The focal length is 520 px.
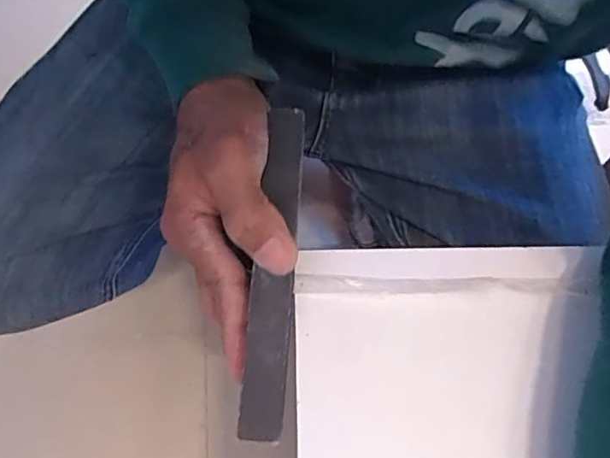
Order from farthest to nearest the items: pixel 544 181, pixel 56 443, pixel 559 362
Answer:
1. pixel 56 443
2. pixel 544 181
3. pixel 559 362

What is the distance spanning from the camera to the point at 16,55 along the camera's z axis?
1431mm

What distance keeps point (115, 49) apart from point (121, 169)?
0.087 metres

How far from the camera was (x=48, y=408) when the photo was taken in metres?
0.537

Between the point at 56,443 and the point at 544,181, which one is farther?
the point at 56,443

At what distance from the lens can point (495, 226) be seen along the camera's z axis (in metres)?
0.384

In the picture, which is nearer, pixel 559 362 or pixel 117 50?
pixel 559 362

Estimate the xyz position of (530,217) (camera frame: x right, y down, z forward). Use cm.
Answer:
(15.6, -0.7, 37.5)

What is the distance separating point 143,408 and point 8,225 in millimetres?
267

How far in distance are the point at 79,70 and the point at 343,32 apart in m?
0.194

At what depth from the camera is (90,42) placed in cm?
39.1

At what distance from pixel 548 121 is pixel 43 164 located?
36.0 centimetres

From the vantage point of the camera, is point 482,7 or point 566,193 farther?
point 566,193

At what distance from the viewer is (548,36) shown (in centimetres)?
29.5

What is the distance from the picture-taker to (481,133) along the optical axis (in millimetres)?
380

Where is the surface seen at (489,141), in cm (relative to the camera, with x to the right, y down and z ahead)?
(12.8, -6.0, 37.9)

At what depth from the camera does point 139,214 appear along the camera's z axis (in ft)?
1.338

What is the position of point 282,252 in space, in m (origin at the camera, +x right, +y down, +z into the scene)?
(-0.012, 0.012, 0.256)

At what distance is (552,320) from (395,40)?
0.201 metres

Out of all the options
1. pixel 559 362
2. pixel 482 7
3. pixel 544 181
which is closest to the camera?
pixel 559 362

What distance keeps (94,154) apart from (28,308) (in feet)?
0.420

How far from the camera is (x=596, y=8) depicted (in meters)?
0.268

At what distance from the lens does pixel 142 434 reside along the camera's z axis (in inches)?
21.01
